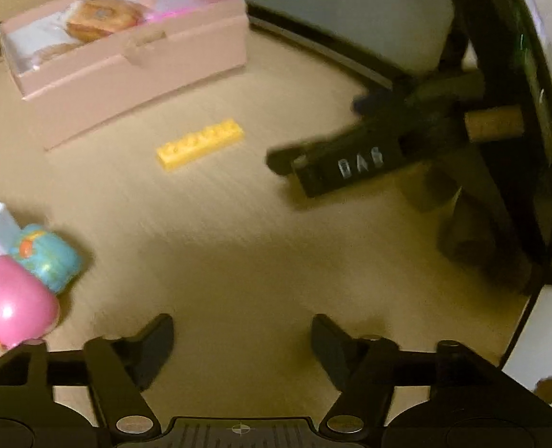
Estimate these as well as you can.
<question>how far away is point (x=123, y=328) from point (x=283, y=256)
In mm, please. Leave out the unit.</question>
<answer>94</answer>
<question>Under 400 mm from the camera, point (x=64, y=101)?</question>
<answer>yes</answer>
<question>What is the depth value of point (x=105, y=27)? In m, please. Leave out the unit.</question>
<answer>0.266</answer>
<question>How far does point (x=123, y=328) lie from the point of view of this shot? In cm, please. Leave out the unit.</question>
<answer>16.0</answer>
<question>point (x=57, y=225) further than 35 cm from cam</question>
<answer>no</answer>
